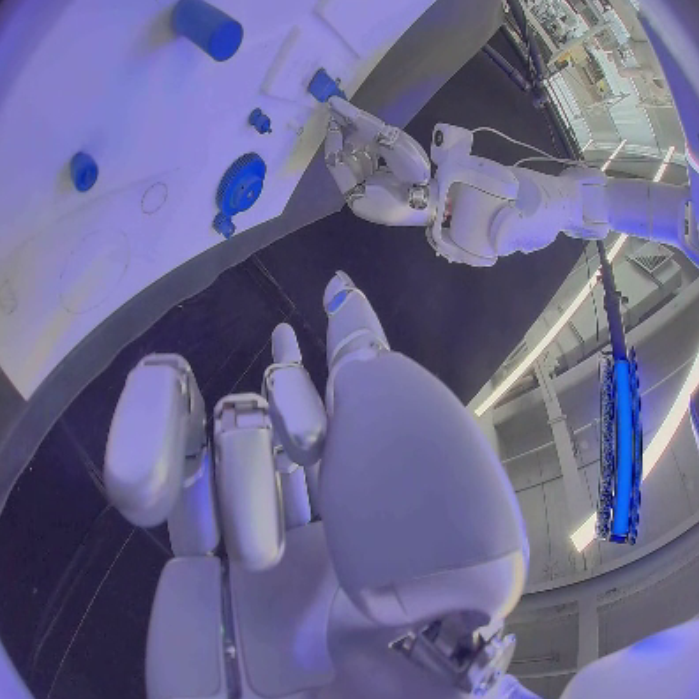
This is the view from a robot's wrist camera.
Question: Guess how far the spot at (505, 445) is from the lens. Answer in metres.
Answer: 2.386

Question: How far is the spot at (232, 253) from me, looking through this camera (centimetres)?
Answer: 33.1

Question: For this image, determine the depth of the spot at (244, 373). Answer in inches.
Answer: 30.6

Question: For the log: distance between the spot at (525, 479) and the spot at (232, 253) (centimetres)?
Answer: 318.8

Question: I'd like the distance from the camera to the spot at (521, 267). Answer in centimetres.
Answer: 103.7

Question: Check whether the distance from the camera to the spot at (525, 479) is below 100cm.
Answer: no

